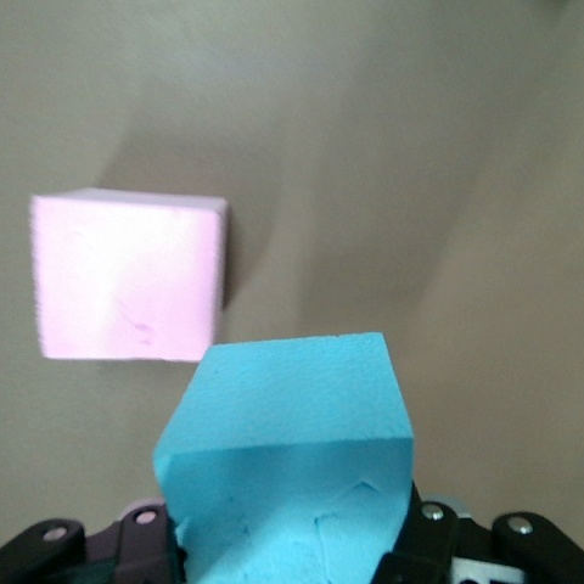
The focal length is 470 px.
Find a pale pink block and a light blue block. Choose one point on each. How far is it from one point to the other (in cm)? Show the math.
Pale pink block: pixel (128, 264), depth ~ 16.9 cm
Light blue block: pixel (285, 450), depth ~ 10.6 cm
Gap in the image plane ~ 7.8 cm
Depth gap = 16.9 - 10.6 = 6.3 cm
Distance = sqrt(gap in the image plane**2 + depth gap**2) = sqrt(7.8**2 + 6.3**2) = 10.0 cm
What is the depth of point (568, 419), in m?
0.299
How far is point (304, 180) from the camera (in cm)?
23.2
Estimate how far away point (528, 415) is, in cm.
29.3
